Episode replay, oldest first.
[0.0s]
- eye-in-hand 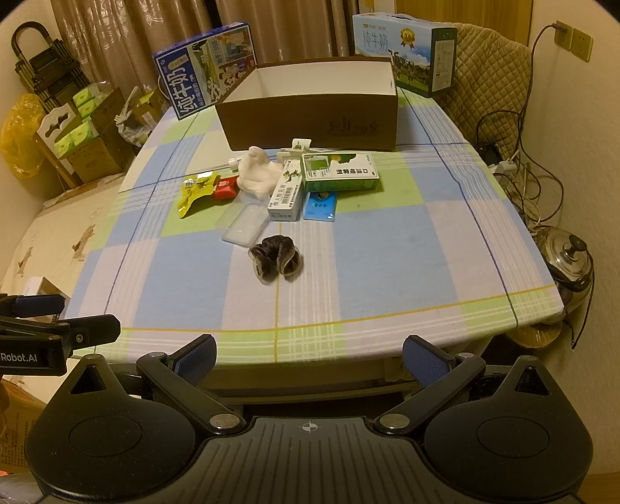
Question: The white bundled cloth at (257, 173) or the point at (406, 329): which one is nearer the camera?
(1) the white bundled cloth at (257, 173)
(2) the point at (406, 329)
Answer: 2

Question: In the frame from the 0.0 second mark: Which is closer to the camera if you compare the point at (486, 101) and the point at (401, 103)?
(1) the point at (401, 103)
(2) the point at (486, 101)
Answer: 1

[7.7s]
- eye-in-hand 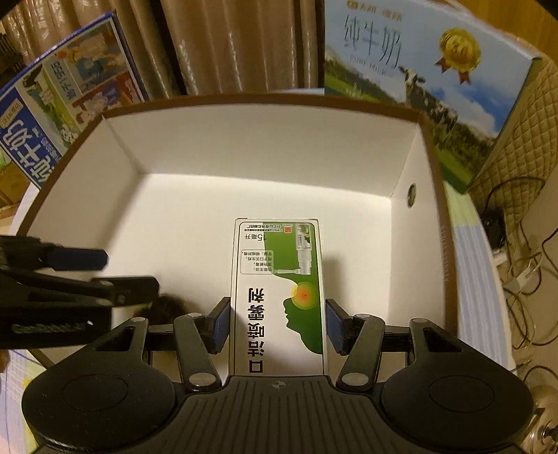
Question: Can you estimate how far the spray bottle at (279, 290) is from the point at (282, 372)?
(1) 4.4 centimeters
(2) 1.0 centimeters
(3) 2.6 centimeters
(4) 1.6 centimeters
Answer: 1

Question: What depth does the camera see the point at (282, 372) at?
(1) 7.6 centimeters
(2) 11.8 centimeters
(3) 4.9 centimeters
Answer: 2

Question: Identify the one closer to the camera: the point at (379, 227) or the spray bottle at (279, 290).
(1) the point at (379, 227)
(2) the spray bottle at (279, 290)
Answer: 2

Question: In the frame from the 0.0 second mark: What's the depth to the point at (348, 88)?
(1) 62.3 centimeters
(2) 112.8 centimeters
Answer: 1

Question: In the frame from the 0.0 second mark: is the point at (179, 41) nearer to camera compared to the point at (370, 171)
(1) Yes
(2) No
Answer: 2

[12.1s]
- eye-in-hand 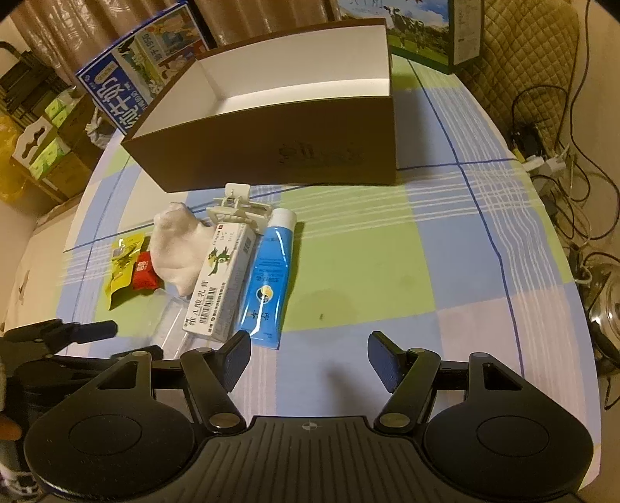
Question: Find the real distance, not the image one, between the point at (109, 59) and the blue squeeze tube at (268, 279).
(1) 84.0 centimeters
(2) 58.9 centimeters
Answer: 2

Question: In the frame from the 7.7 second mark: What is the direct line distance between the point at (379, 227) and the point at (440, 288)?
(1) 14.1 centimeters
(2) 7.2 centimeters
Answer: 1

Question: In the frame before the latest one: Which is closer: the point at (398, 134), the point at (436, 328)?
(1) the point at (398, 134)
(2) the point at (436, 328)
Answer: 2

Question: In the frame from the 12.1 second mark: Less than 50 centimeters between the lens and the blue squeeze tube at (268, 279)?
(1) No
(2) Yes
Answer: 2

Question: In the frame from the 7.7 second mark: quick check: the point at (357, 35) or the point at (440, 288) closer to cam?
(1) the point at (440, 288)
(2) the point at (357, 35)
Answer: 1

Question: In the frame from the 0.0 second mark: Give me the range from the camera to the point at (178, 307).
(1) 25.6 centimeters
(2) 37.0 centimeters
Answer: 2

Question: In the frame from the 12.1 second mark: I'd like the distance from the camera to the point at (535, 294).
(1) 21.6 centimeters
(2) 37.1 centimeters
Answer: 1

